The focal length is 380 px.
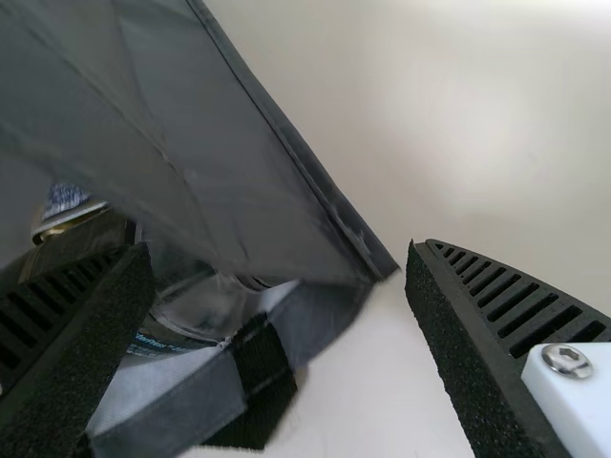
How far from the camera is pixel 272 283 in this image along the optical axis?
187 millimetres

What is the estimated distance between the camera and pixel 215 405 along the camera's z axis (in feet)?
0.580

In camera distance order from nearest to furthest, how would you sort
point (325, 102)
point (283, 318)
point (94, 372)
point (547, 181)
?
point (94, 372), point (547, 181), point (283, 318), point (325, 102)

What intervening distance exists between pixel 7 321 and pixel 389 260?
13.3 centimetres

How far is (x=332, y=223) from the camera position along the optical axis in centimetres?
17.7

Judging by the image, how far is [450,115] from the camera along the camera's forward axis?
0.576ft

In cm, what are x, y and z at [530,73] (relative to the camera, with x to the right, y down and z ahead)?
(10.0, -6.9, 16.6)

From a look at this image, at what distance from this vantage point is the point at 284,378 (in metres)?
0.168

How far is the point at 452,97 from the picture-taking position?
0.583ft

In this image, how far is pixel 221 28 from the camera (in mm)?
259

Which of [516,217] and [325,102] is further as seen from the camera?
[325,102]

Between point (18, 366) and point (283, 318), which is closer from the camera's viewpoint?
point (18, 366)

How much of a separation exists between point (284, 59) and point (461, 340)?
0.206 m

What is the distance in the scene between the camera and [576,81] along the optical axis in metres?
0.157

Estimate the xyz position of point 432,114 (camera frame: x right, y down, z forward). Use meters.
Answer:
(0.061, -0.055, 0.179)

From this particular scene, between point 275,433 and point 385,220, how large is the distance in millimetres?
105

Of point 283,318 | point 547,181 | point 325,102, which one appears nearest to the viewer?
point 547,181

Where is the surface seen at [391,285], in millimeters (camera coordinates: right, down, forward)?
(37, 25, 162)

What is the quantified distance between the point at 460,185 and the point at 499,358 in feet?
0.358

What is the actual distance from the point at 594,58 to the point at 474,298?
0.462ft

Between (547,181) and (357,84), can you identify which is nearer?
(547,181)

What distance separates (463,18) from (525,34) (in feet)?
0.106

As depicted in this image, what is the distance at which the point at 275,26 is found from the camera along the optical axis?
0.805 ft
